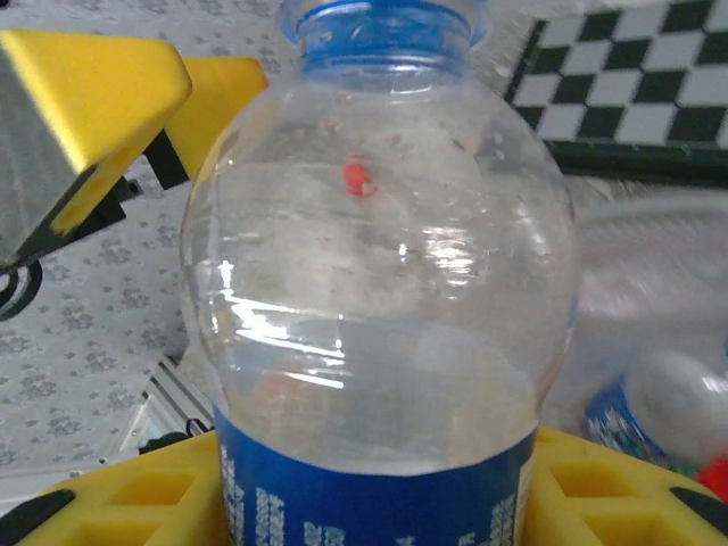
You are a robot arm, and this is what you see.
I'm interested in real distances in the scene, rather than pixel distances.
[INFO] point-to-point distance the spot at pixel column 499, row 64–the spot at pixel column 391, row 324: 62.3 centimetres.
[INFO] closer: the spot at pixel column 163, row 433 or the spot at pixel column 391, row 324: The spot at pixel column 391, row 324.
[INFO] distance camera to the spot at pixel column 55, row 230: 13.1 centimetres.
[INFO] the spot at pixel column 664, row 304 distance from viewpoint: 38.3 centimetres.
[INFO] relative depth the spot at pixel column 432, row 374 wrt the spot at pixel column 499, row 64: -52.7 centimetres.
